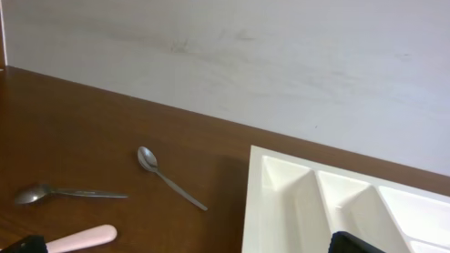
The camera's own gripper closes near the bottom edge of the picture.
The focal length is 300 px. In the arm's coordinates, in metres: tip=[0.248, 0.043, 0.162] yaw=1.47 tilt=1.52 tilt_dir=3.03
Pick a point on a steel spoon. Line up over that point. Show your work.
Steel spoon: at (148, 160)
Going straight down, the gripper lands: below the picture
Gap right in the picture ≈ -0.032 m
Gap up in the picture ≈ 0.304 m
Picture right, in the arm's axes = (cos(yaw), sin(yaw)) = (cos(1.47), sin(1.47)) = (0.101, 0.995)
Picture up, in the arm's axes = (-sin(yaw), cos(yaw)) = (-0.995, 0.101)
Move = gap right · picture right + gap up · picture up = -0.032 · (0.101, 0.995) + 0.304 · (-0.995, 0.101) = (-0.306, -0.001) m
New position = tip + move = (0.248, 0.043) + (-0.306, -0.001) = (-0.058, 0.042) m
Length of the move = √((-0.306)² + (-0.001)²) = 0.306 m
Lined up already (within 0.02 m)? 0.306 ≥ 0.02, so no
